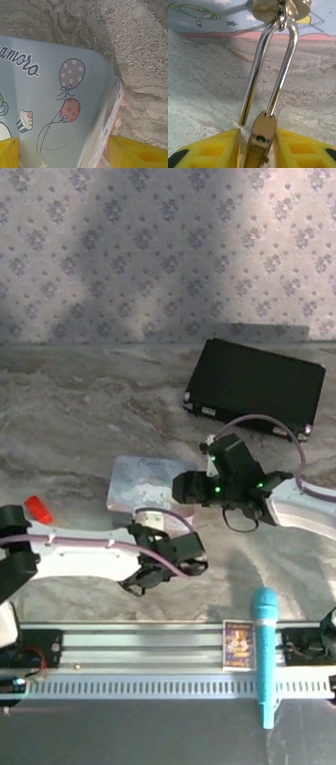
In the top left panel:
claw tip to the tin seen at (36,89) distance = 4.0 cm.
